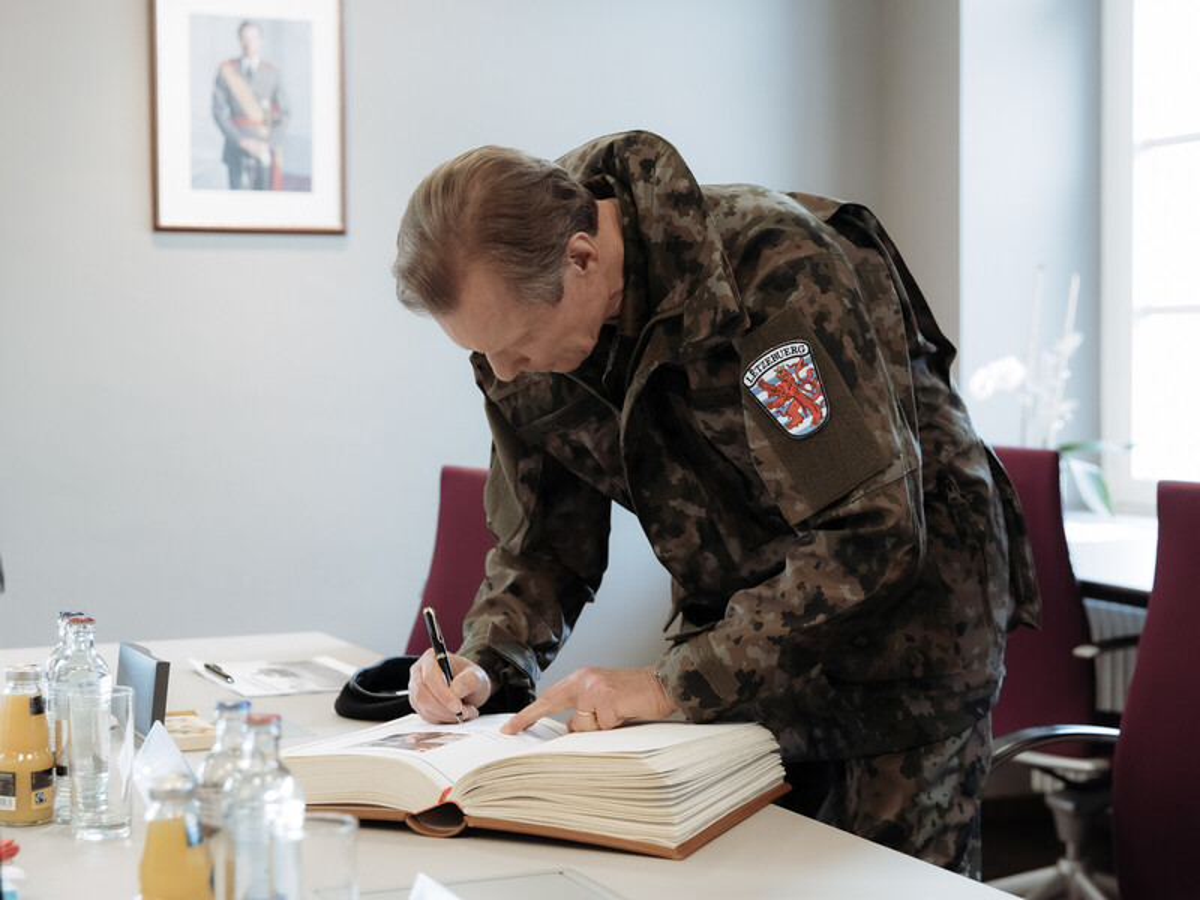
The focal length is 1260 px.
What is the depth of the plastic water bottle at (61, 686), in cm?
118.1
